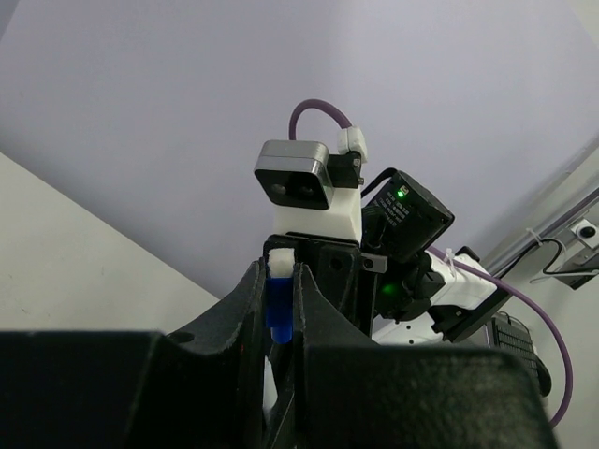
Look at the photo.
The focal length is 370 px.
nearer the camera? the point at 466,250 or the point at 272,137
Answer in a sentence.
When the point at 466,250 and the point at 272,137 are compared by distance to the camera, the closer is the point at 466,250.
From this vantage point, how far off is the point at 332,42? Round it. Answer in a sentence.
The point at 332,42 appears at a camera distance of 0.64 m.
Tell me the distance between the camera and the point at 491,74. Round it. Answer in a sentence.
Judging by eye, the point at 491,74 is 0.67 m from the camera.
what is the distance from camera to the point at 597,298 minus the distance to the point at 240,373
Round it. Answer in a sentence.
The extra depth of the point at 597,298 over the point at 240,373 is 0.81 m.
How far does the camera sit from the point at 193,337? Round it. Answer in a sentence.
The camera is separated from the point at 193,337 by 0.07 m.
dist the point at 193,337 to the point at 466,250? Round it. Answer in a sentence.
The distance from the point at 193,337 to the point at 466,250 is 0.53 m.
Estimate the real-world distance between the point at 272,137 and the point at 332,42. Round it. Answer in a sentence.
The segment joining the point at 272,137 and the point at 332,42 has a length of 0.20 m.
